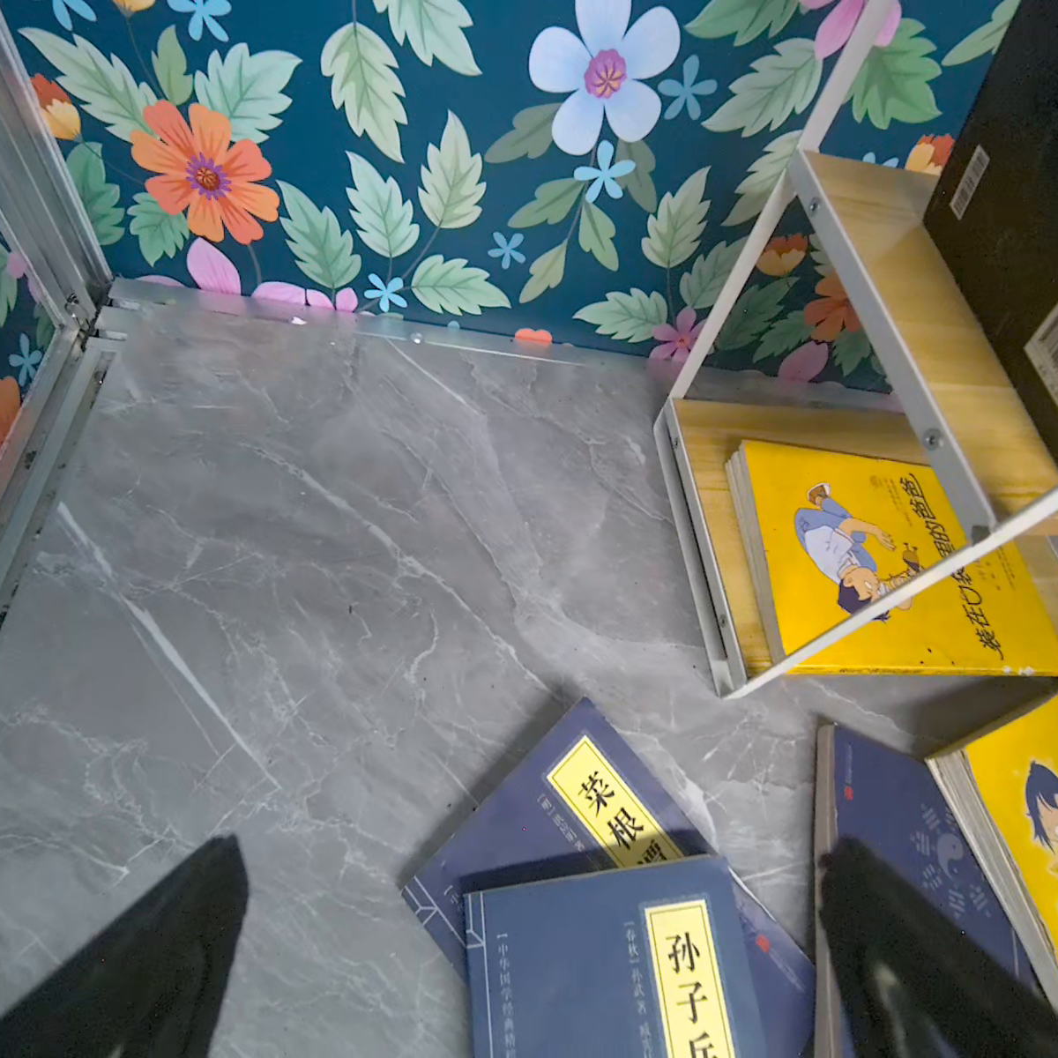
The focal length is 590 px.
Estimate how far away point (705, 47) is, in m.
0.348
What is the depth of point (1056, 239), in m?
0.207
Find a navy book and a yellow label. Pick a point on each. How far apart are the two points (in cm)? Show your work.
Navy book: at (603, 960), depth ≈ 27.4 cm
Yellow label: at (680, 923), depth ≈ 28.2 cm
Offset in the image plane ≈ 3.9 cm
Depth offset = 28.2 − 27.4 = 0.8 cm
Total distance = √(offset in the image plane² + depth offset²) = √(3.9² + 0.8²) = 4.0 cm
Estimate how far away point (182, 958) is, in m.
0.077
